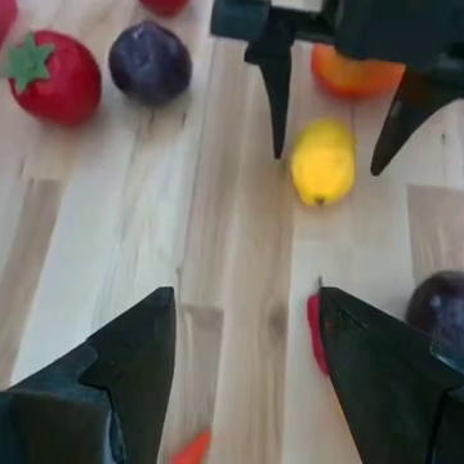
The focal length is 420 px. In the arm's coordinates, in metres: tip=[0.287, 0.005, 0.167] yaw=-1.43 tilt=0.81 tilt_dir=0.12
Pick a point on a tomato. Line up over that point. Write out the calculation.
Tomato: pixel (357, 74)
Going straight down, the gripper lands at: (220, 386)
Gap right in the picture ~ 0.105 m
Gap up in the picture ~ 0.218 m
Picture right, in the arm's axes = (cos(yaw), sin(yaw)) = (cos(-1.43), sin(-1.43)) = (0.140, -0.990)
Picture up, in the arm's axes = (-sin(yaw), cos(yaw)) = (0.990, 0.140)
Move = gap right * picture right + gap up * picture up = 0.105 * (0.140, -0.990) + 0.218 * (0.990, 0.140) = (0.231, -0.073) m
Goal = tip + move = (0.287, 0.005) + (0.231, -0.073) = (0.518, -0.068) m
Distance to move = sqrt(0.231**2 + (-0.073)**2) = 0.242 m
Already lined up (within 0.02 m)? 0.242 >= 0.02, so no
